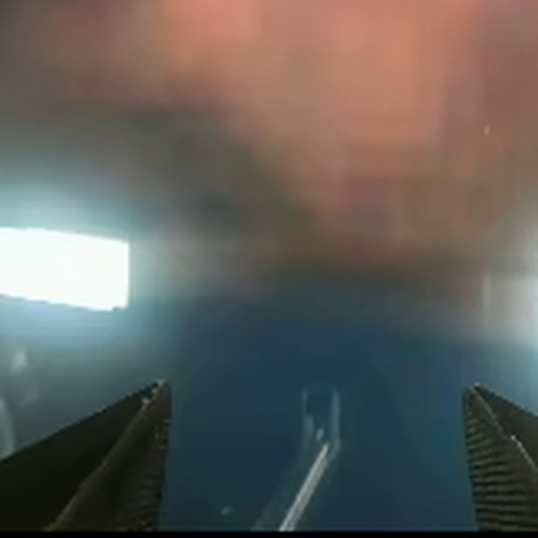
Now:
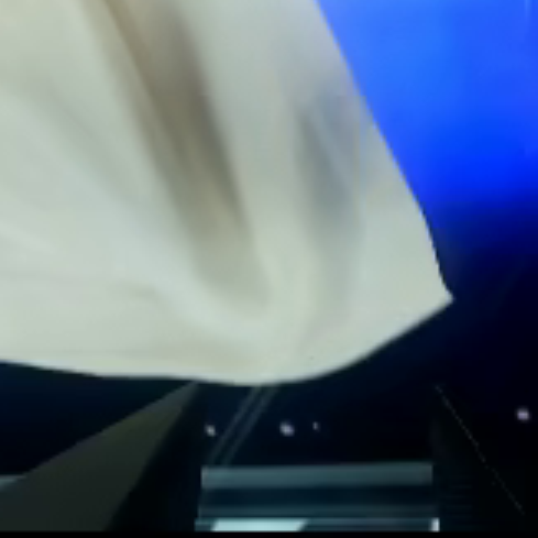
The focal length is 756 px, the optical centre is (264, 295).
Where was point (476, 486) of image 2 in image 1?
on the gripper
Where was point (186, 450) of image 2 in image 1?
on the gripper
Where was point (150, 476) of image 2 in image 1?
on the gripper
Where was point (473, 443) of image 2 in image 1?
on the gripper
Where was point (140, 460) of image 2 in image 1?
on the gripper
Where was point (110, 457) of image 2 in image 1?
on the gripper
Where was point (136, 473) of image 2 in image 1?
on the gripper
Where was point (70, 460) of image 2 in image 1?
on the gripper
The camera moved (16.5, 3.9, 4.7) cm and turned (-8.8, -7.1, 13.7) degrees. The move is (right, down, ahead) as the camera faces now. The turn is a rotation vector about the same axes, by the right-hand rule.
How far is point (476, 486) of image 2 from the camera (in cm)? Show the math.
In image 1: it moves with the camera, so can't triangulate
Estimated depth ~ 14.1 cm
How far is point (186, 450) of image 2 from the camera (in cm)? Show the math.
In image 1: it moves with the camera, so can't triangulate
Estimated depth ~ 15.2 cm
